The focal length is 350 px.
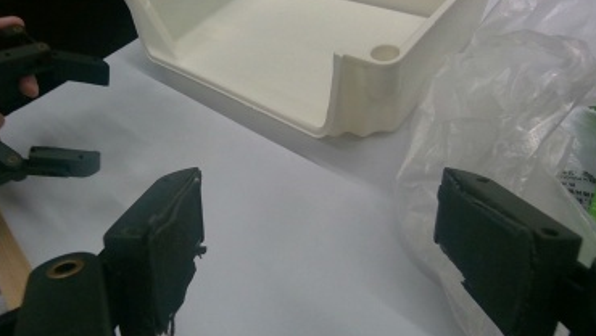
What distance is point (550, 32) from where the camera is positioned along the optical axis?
239 mm

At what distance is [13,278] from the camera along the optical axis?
237mm

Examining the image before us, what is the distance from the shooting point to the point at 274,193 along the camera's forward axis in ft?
0.813

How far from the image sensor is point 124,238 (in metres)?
0.065

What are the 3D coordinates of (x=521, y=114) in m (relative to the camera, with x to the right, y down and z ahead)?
(0.084, -0.020, 0.133)

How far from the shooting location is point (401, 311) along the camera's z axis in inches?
7.43

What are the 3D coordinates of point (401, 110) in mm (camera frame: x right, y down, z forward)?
(71, -40, 242)

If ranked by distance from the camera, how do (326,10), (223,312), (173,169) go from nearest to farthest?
1. (223,312)
2. (173,169)
3. (326,10)

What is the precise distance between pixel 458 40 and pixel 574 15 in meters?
0.070

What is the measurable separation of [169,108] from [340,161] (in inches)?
6.85

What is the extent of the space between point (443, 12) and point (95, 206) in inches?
10.90

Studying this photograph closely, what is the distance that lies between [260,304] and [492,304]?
15.0cm

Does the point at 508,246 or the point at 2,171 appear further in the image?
the point at 2,171

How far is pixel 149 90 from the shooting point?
346mm

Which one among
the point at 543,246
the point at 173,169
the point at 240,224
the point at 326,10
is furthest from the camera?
the point at 326,10

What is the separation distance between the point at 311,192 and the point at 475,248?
16.5cm

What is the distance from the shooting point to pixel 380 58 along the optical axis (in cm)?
19.4

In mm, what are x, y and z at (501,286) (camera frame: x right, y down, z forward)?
(43, 25, 74)

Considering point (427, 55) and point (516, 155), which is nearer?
point (516, 155)

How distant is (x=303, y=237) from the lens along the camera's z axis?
224mm

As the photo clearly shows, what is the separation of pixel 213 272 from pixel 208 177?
3.02 inches

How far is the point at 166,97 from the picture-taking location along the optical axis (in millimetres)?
335
